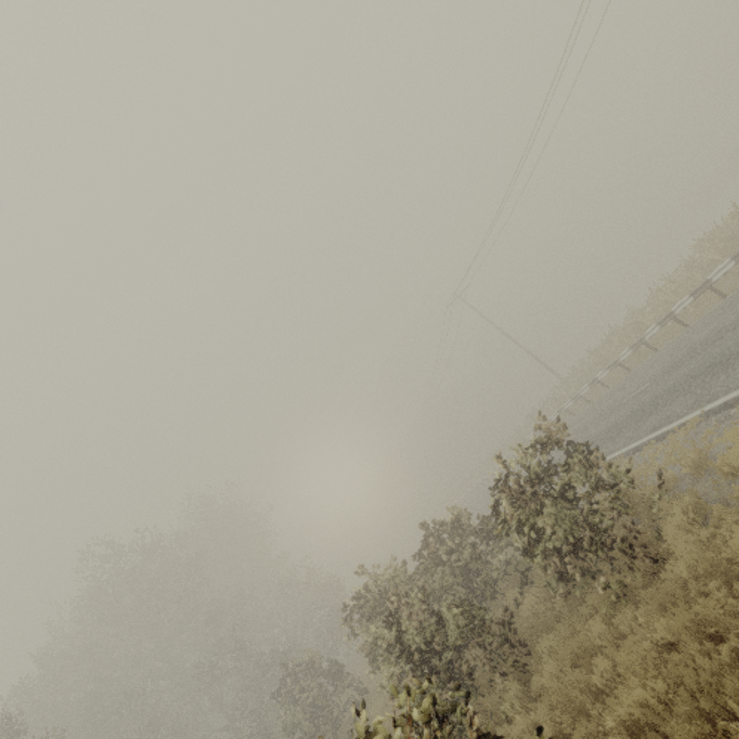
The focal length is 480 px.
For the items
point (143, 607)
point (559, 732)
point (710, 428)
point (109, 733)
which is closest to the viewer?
point (559, 732)

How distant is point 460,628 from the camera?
9.09 meters

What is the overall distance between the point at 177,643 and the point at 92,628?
6021 mm

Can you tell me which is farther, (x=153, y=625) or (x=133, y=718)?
(x=153, y=625)

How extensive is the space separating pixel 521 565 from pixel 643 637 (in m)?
6.56

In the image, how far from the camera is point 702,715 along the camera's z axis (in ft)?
15.8

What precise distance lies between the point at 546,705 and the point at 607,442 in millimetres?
11104

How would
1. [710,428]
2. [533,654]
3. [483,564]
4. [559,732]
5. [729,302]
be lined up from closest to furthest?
1. [559,732]
2. [533,654]
3. [710,428]
4. [483,564]
5. [729,302]

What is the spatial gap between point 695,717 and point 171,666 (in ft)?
106

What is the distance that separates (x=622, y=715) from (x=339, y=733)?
16.4 m

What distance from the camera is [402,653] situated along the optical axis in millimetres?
8937

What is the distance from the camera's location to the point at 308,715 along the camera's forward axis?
57.1ft

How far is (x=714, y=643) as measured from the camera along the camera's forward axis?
567 centimetres

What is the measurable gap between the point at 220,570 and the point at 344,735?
2145cm

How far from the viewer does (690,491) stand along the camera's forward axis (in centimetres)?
811

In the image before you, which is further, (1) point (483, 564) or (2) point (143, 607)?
(2) point (143, 607)

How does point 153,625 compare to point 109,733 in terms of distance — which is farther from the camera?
point 153,625

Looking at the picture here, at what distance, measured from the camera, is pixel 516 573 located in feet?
44.3

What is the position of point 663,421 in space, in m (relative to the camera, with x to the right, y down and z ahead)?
(7.53, 1.42, 12.72)
